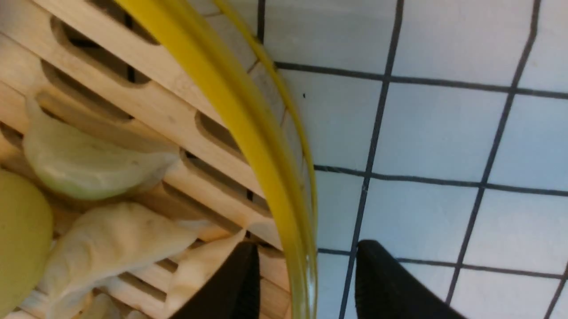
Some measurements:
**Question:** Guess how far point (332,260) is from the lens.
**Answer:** Depth: 184 mm.

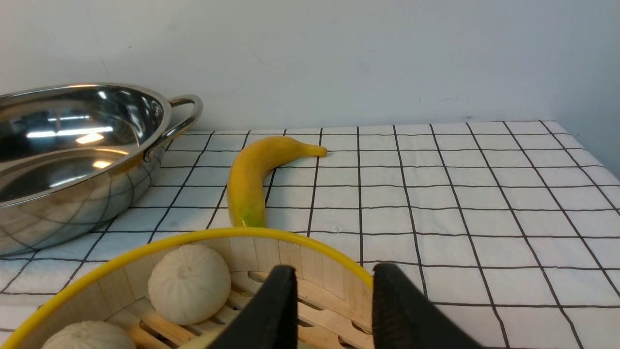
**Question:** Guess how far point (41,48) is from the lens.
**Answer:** Depth: 545 mm.

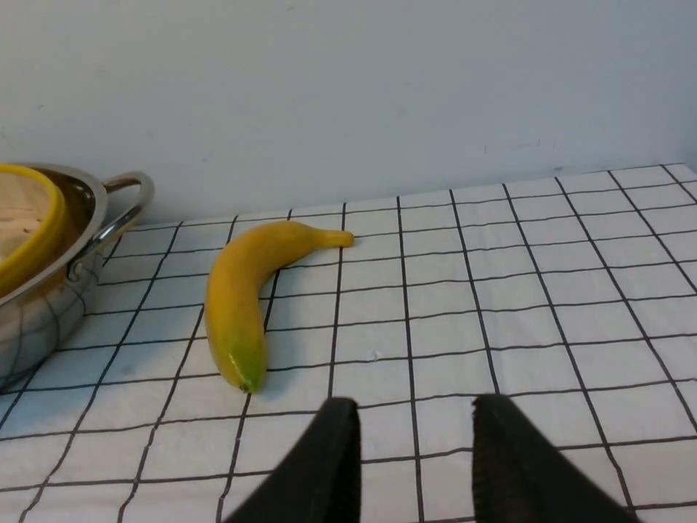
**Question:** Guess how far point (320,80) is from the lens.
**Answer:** Depth: 534 mm.

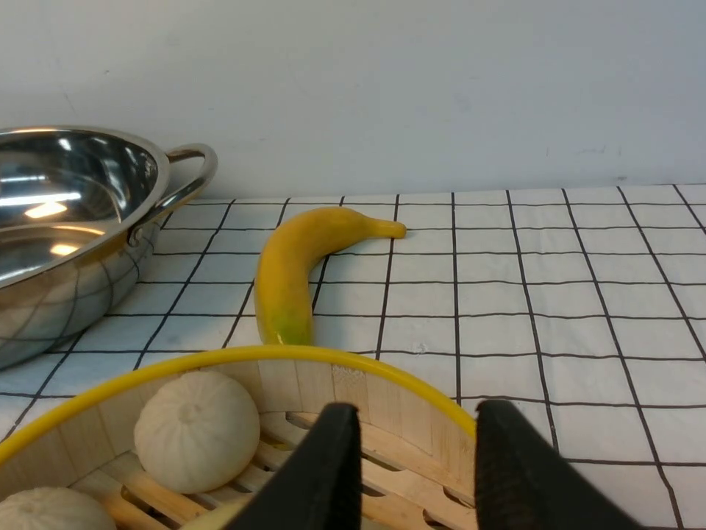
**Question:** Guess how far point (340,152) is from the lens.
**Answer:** Depth: 576 mm.

